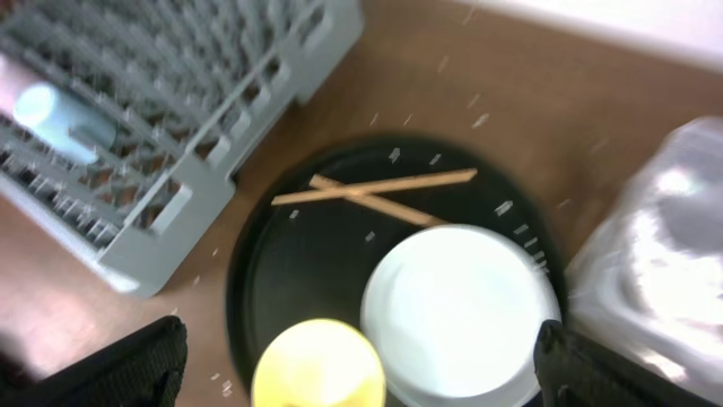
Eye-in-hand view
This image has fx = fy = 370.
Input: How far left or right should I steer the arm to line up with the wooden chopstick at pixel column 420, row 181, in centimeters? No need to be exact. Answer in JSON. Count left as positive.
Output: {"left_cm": -7}
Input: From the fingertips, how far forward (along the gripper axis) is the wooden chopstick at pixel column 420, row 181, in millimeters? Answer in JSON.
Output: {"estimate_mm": 346}
